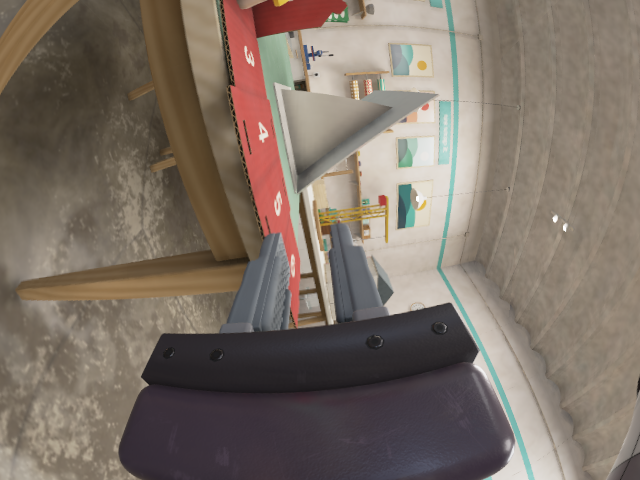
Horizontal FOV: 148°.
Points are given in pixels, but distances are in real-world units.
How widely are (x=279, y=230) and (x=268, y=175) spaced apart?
52 mm

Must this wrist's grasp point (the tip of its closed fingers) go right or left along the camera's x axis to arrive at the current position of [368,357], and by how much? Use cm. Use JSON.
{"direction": "right", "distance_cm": 1.8}

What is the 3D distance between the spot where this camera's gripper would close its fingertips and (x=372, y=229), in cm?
442.7

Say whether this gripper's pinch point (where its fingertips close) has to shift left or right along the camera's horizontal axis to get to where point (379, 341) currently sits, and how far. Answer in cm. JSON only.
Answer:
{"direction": "right", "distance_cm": 2.2}

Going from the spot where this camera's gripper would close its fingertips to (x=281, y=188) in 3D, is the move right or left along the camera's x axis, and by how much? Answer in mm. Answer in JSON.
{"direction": "left", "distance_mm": 36}

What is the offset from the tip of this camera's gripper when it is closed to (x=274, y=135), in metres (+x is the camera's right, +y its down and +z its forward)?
(-0.046, -0.126, 0.113)

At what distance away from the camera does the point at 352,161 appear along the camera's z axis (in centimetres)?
371.9

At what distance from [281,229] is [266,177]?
57 mm

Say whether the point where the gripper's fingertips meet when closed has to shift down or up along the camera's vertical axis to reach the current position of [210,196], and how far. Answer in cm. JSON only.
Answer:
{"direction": "up", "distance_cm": 4.6}

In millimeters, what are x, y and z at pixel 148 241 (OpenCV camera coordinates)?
(-820, 7, 985)

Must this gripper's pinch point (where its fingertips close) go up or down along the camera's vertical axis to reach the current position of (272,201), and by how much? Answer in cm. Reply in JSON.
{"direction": "up", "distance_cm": 3.9}

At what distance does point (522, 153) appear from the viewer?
9.685 ft

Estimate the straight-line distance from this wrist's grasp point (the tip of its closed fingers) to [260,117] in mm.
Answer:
133

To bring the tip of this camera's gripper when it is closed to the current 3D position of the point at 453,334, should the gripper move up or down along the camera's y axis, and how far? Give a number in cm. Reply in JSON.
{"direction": "down", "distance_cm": 1.9}

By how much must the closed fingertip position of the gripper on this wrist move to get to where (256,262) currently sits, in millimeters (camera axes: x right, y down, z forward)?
(-25, 6, -35)

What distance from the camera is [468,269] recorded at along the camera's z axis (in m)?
4.936

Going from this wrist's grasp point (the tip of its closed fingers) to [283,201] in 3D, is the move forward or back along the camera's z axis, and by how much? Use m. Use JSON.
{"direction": "forward", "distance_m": 0.120}

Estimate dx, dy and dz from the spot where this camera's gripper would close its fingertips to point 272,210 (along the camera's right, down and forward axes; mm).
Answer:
(-34, -30, 55)

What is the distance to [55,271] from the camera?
0.447 meters

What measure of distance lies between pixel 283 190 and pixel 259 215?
0.414 feet
